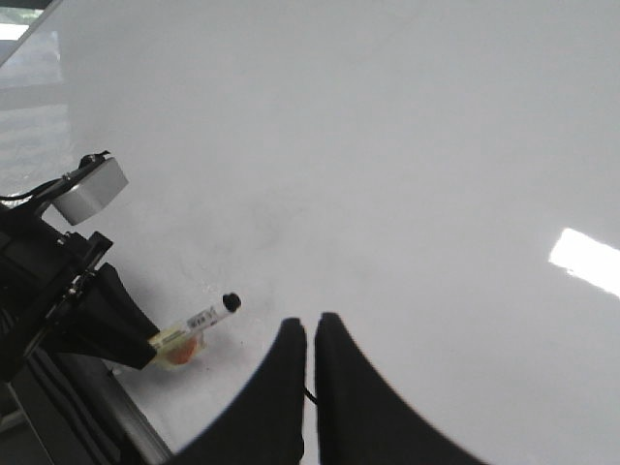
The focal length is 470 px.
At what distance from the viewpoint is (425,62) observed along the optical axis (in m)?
0.48

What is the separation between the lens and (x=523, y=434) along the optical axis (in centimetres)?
32.1

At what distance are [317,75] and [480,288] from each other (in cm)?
29.2

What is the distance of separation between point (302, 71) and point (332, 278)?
0.821ft

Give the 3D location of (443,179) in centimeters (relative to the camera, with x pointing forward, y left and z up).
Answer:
(42.0, -11.4, 3.8)

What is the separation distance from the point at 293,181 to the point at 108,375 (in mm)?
254

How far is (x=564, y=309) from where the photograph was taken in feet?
1.13

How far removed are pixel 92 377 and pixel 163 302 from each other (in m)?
0.09

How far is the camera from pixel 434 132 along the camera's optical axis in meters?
0.44

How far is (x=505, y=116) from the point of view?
424mm

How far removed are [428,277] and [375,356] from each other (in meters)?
0.08

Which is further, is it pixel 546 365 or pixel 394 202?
pixel 394 202

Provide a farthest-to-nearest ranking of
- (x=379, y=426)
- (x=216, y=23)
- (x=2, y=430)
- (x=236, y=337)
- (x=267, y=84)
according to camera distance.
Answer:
(x=2, y=430)
(x=216, y=23)
(x=267, y=84)
(x=236, y=337)
(x=379, y=426)

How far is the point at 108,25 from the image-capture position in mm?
705

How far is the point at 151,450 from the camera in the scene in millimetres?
402

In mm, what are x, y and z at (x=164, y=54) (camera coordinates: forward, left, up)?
(632, 198, 222)

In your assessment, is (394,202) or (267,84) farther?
(267,84)

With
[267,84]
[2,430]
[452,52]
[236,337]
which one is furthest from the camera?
[2,430]

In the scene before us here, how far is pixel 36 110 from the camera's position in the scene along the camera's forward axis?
0.67m

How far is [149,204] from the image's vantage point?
528 millimetres

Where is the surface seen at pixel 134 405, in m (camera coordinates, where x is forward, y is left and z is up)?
(0.430, 0.162, -0.165)

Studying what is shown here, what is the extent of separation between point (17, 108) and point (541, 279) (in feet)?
2.35

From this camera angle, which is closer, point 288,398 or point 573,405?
point 288,398
